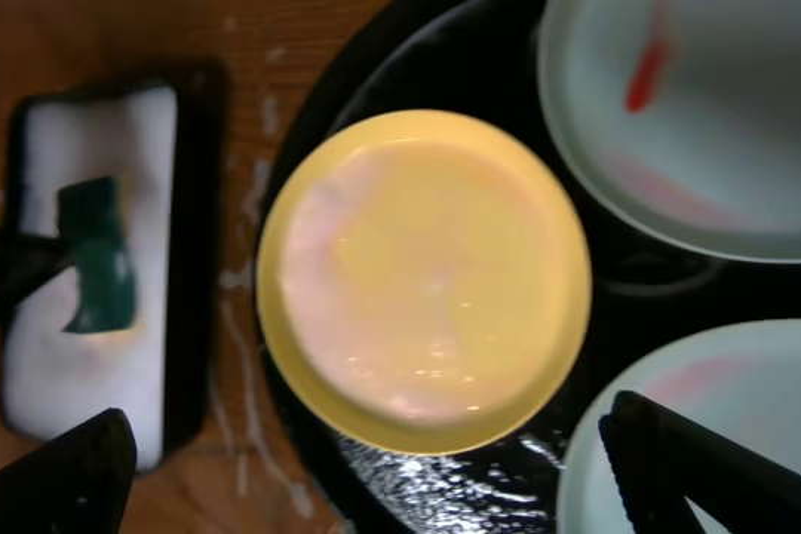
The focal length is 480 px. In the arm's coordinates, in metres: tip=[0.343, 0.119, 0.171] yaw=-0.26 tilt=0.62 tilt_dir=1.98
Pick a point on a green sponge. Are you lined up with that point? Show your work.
Green sponge: at (88, 212)
Going straight down, the gripper lands at: (493, 345)
Offset right in the picture ≈ -0.286 m
Offset up in the picture ≈ 0.084 m
Picture right, in the arm's axes = (cos(yaw), sin(yaw)) = (cos(-0.26), sin(-0.26)) = (0.966, -0.257)
Picture up, in the arm's axes = (-sin(yaw), cos(yaw)) = (0.257, 0.966)
Move = offset right × picture right + offset up × picture up = -0.286 × (0.966, -0.257) + 0.084 × (0.257, 0.966) = (-0.255, 0.155) m
New position = tip + move = (0.343, 0.119) + (-0.255, 0.155) = (0.088, 0.274) m
Length of the move = √((-0.255)² + 0.155²) = 0.298 m
Lined up (within 0.02 m)? 0.298 ≥ 0.02, so no
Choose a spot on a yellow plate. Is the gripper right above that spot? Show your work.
Yellow plate: at (438, 126)
Going straight down, the gripper lands at: (493, 345)
Offset right in the picture ≈ -0.026 m
Offset up in the picture ≈ 0.116 m
Picture right, in the arm's axes = (cos(yaw), sin(yaw)) = (cos(-0.26), sin(-0.26)) = (0.966, -0.257)
Picture up, in the arm's axes = (-sin(yaw), cos(yaw)) = (0.257, 0.966)
Move = offset right × picture right + offset up × picture up = -0.026 × (0.966, -0.257) + 0.116 × (0.257, 0.966) = (0.005, 0.119) m
New position = tip + move = (0.343, 0.119) + (0.005, 0.119) = (0.348, 0.238) m
Length of the move = √(0.005² + 0.119²) = 0.119 m
Lined up (within 0.02 m)? 0.119 ≥ 0.02, so no
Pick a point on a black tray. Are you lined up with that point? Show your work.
Black tray: at (441, 57)
Going straight down, the gripper lands at: (493, 345)
Offset right in the picture ≈ -0.027 m
Offset up in the picture ≈ 0.158 m
Picture right, in the arm's axes = (cos(yaw), sin(yaw)) = (cos(-0.26), sin(-0.26)) = (0.966, -0.257)
Picture up, in the arm's axes = (-sin(yaw), cos(yaw)) = (0.257, 0.966)
Move = offset right × picture right + offset up × picture up = -0.027 × (0.966, -0.257) + 0.158 × (0.257, 0.966) = (0.015, 0.160) m
New position = tip + move = (0.343, 0.119) + (0.015, 0.160) = (0.358, 0.279) m
Length of the move = √(0.015² + 0.160²) = 0.161 m
Lined up (within 0.02 m)? 0.161 ≥ 0.02, so no
